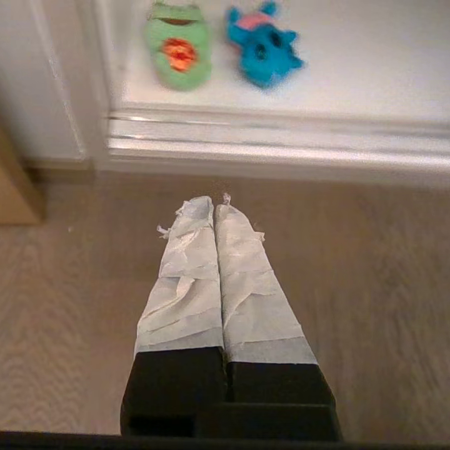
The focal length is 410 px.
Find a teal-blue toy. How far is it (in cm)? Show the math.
Position in the image: (269, 60)
Opposite edges: (241, 51), (292, 30)
Size in pixels = √((292 − 241)² + (51 − 30)²) = 55 px
Actual size ≈ 10.3 cm
Distance = focal length × actual size ÷ size in pixels = 410 × 10.3 ÷ 55 = 76.8 cm
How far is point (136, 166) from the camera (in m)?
0.790
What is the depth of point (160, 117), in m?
0.770
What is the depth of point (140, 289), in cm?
71.1
